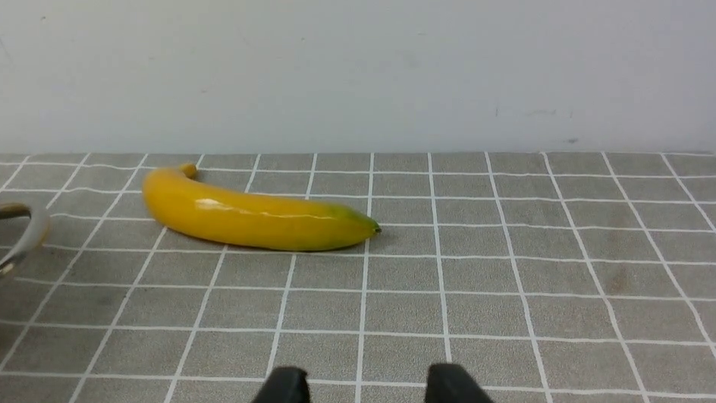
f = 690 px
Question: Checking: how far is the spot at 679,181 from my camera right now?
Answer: around 0.51 metres

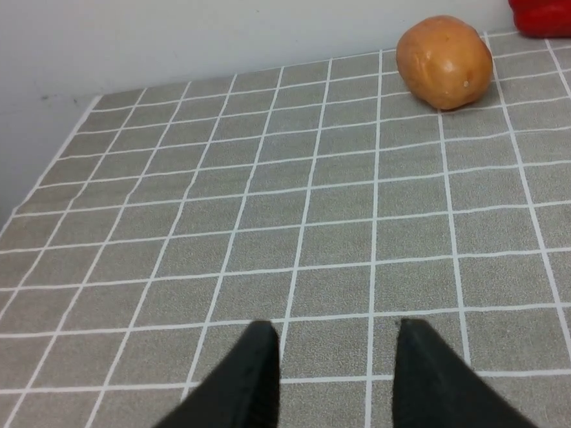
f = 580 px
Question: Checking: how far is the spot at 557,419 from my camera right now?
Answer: around 0.24 metres

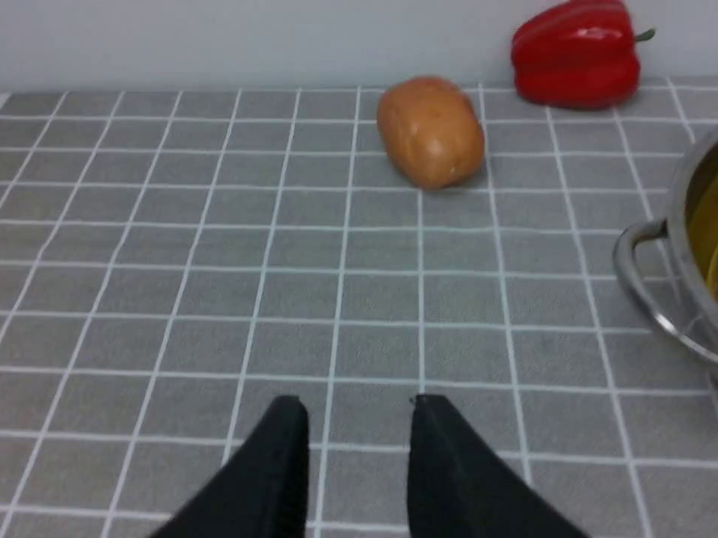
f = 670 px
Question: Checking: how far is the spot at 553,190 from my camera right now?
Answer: around 0.44 metres

